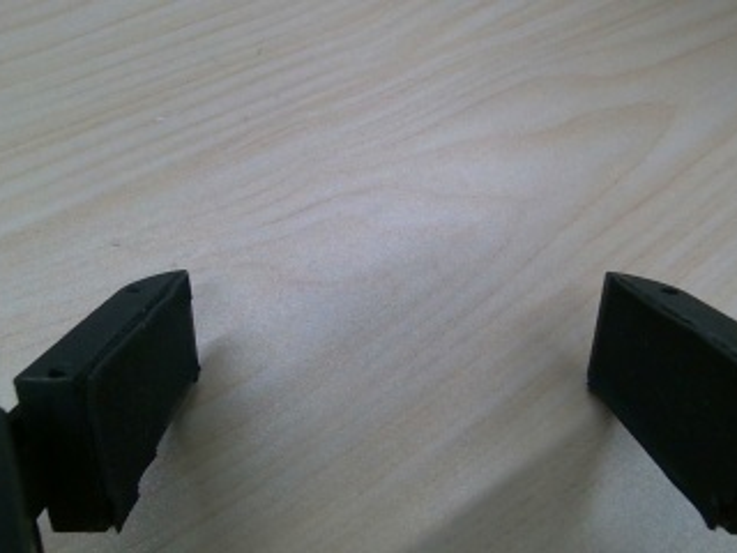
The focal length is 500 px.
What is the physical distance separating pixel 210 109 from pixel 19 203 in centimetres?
5.4

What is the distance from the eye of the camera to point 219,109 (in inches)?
5.43

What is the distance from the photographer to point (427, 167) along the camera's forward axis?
0.13 m

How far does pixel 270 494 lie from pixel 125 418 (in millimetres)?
39

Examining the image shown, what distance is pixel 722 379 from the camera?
0.07m

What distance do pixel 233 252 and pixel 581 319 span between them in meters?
0.08

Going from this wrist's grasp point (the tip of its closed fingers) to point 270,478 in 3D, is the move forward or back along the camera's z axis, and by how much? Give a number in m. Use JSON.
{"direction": "back", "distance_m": 0.018}

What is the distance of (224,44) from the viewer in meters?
0.15

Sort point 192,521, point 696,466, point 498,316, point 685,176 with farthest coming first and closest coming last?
1. point 685,176
2. point 498,316
3. point 192,521
4. point 696,466

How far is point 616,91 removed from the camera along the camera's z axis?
148 millimetres

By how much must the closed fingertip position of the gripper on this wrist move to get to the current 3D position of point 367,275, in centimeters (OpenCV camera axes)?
(-0.6, -0.8, 0.3)

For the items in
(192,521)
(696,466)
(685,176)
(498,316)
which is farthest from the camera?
(685,176)

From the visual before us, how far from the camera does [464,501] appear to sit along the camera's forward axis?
9.6 cm

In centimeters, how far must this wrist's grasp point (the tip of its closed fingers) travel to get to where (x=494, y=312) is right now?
2.2

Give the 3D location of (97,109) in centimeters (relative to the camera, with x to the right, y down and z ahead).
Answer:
(-7.5, -4.7, 13.6)

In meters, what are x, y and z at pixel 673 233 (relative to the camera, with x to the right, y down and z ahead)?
(0.076, -0.011, 0.126)

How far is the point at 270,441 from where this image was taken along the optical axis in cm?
9.9

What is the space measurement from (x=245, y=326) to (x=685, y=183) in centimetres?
11.9

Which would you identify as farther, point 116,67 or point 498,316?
point 116,67

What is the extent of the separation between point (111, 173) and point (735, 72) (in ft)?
0.60

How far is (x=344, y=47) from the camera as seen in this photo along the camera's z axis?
0.15m

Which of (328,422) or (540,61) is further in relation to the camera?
(540,61)

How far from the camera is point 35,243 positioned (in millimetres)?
116

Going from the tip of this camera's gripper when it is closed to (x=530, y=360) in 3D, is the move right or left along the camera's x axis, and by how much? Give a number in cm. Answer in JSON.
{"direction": "right", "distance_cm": 2.9}

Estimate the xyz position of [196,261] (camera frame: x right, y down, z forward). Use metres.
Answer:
(-0.040, -0.003, 0.116)

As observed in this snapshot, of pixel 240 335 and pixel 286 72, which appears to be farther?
pixel 286 72

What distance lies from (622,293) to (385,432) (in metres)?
0.05
